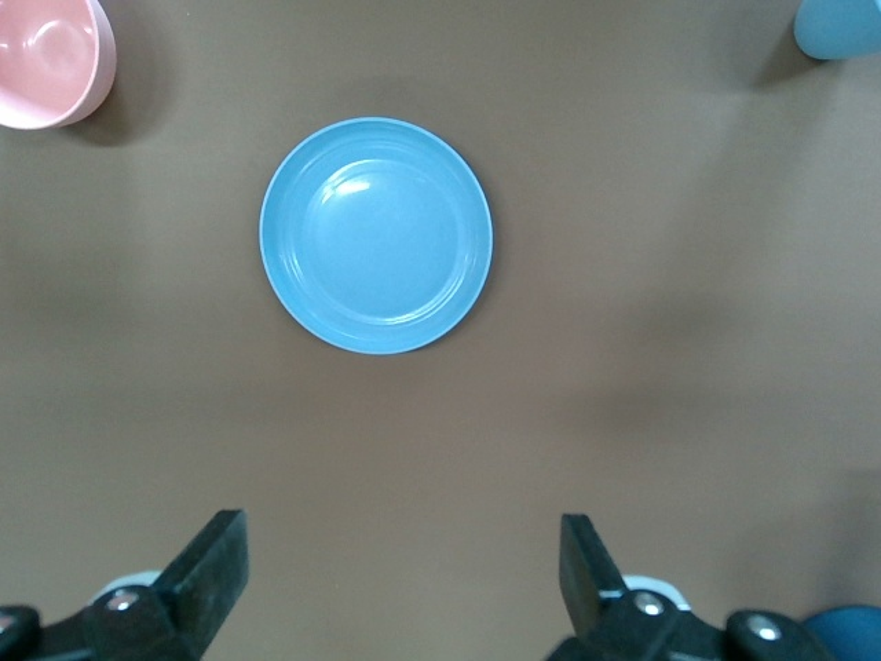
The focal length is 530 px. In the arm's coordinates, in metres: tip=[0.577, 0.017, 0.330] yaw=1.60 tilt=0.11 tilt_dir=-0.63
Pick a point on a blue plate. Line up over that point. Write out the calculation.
Blue plate: at (377, 227)
Spot straight below the gripper: (452, 327)
Error right in the image: about -0.065 m
Error up in the image: about 0.087 m
Image right, in the arm's axes = (cos(yaw), sin(yaw)) = (cos(1.60), sin(1.60)) = (-0.029, 1.000)
Image up, in the arm's axes = (-sin(yaw), cos(yaw)) = (-1.000, -0.029)
Move = error right * image right + error up * image up = -0.065 * (-0.029, 1.000) + 0.087 * (-1.000, -0.029) = (-0.085, -0.068) m
Target = tip + move = (0.577, 0.017) + (-0.085, -0.068) = (0.492, -0.051) m
Length of the move = sqrt((-0.085)^2 + (-0.068)^2) = 0.109 m
Lined up before the move (within 0.02 m)? 0.109 >= 0.02, so no
